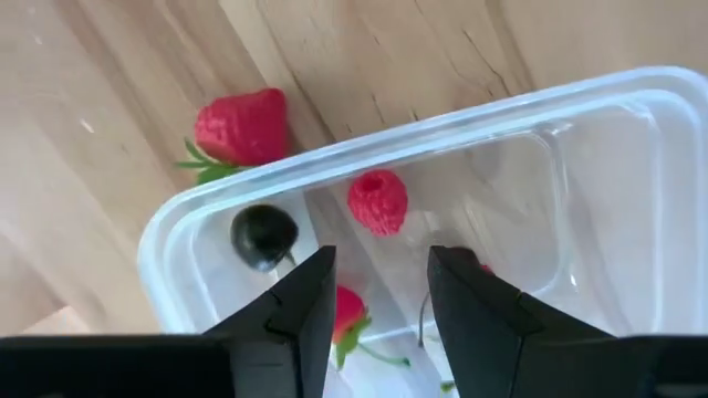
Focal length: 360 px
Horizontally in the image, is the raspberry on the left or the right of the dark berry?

Right

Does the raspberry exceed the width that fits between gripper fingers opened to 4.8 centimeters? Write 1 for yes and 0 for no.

0

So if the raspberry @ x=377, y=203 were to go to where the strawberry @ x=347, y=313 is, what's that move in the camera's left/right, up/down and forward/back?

Left by 1.1 centimeters, down by 4.6 centimeters and forward by 2.3 centimeters

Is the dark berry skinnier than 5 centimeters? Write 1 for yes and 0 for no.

1

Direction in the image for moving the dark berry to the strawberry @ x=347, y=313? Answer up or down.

Down

